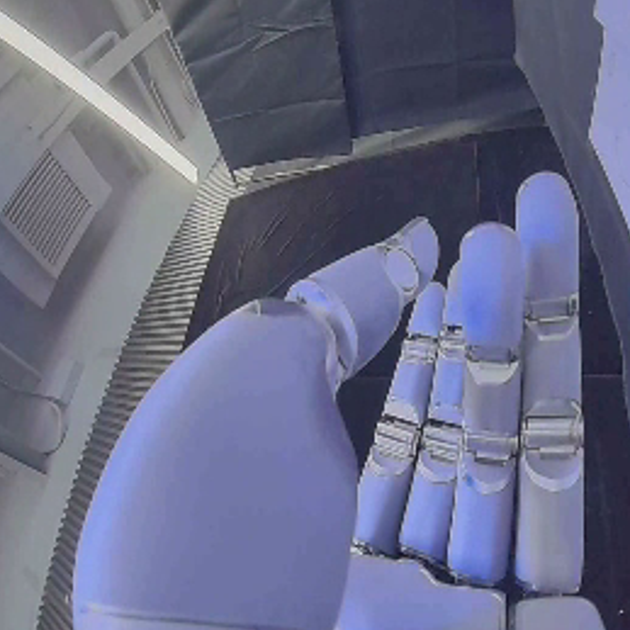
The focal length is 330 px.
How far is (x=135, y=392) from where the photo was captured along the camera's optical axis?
4.071 ft

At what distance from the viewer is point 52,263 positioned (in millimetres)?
1602

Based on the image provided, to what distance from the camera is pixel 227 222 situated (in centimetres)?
153.2

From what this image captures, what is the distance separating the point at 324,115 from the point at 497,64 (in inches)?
27.22

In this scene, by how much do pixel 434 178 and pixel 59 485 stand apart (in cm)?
187.6

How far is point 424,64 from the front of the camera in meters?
1.09

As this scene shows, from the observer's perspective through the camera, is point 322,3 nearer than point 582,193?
No

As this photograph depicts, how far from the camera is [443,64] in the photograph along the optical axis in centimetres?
106.6

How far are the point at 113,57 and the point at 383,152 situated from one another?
2.00 m

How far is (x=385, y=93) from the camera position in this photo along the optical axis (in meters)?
1.20

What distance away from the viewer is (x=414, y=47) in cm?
105.2

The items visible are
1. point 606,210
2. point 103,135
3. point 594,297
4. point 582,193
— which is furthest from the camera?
point 103,135

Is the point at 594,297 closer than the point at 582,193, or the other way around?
the point at 582,193

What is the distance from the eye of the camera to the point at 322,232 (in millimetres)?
1205

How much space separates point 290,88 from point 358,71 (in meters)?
0.27

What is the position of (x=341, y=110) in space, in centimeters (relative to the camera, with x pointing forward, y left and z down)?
(125.5, -10.1, -66.2)

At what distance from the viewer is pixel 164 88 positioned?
2395 mm

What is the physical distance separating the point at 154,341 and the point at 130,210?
1122 millimetres

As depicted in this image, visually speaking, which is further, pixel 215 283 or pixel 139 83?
pixel 139 83

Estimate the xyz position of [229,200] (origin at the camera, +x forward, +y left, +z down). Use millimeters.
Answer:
(1632, 431, -469)

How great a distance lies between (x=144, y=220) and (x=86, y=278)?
1.536 feet

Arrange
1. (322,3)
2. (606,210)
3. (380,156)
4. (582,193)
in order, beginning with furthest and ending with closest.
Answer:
(380,156) → (322,3) → (582,193) → (606,210)

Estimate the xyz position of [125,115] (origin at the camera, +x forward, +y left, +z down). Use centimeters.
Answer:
(148.7, 98.8, -85.4)
